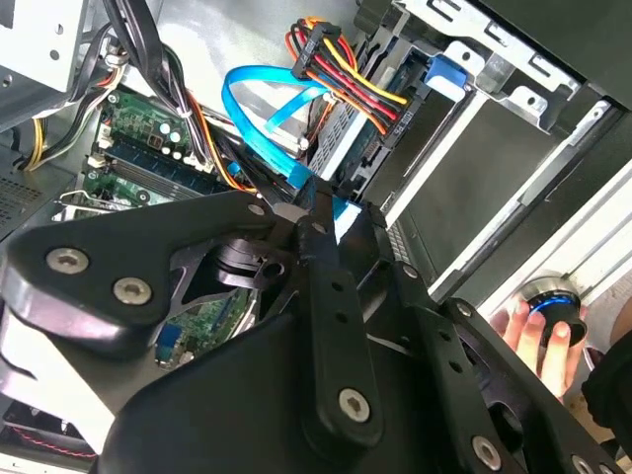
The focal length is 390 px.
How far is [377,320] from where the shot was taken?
0.371 ft

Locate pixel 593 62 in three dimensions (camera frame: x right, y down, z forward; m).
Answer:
(0.102, -0.063, 0.142)

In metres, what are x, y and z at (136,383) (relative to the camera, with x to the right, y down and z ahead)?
(-0.029, 0.024, 0.063)

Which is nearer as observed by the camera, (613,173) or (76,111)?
(613,173)

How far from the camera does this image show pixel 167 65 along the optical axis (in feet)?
0.749

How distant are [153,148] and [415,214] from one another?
0.215 m

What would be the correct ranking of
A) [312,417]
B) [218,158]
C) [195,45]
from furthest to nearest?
[195,45] > [218,158] > [312,417]

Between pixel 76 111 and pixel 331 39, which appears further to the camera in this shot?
pixel 76 111

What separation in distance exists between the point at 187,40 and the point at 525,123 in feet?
0.794

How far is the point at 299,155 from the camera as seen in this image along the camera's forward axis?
0.264 m

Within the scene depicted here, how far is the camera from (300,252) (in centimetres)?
10.3

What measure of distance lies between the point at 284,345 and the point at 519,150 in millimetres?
193

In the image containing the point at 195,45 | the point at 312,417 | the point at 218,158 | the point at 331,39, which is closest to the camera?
the point at 312,417

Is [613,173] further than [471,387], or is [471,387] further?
[613,173]

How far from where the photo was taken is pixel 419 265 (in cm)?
26.9

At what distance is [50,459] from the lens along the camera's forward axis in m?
0.293

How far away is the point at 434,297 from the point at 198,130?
0.593 ft

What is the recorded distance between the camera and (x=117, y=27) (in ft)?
0.633

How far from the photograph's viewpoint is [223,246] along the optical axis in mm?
101

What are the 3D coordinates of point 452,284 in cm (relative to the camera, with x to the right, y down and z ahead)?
(7.2, 2.6, 20.3)

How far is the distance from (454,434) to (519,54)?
13.7 centimetres

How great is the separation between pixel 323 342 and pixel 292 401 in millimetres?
12

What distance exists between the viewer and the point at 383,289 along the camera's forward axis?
0.118 m
